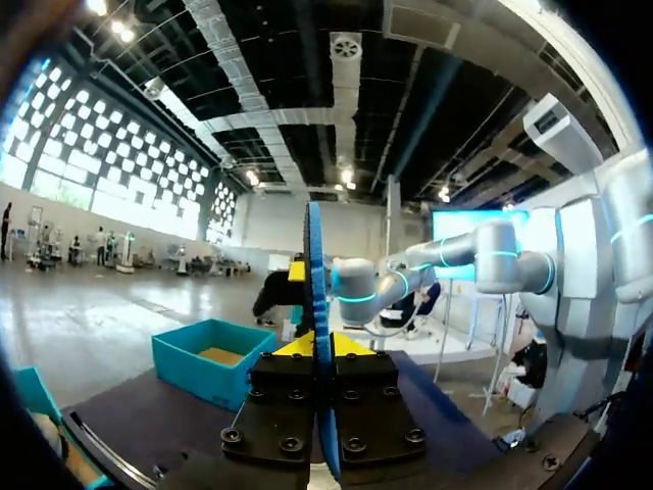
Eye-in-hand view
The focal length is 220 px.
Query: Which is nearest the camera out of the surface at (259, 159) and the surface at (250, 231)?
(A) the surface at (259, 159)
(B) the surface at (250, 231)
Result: A
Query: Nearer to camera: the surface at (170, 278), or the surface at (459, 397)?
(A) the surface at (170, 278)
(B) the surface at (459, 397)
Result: B
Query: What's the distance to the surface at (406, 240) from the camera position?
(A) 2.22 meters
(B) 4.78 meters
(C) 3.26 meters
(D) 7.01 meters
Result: D
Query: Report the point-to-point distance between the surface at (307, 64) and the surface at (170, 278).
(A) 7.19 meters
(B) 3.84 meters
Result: A
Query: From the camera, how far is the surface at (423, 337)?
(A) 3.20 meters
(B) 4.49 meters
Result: A
